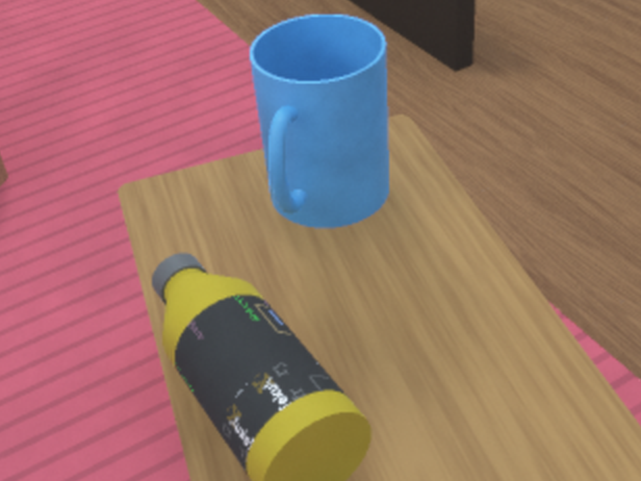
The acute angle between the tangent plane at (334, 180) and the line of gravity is 1°.
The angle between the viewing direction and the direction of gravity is 49°.
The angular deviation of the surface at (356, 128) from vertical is 0°.
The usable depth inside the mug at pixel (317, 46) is 4.1 inches.
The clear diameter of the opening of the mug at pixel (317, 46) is 3.1 inches.
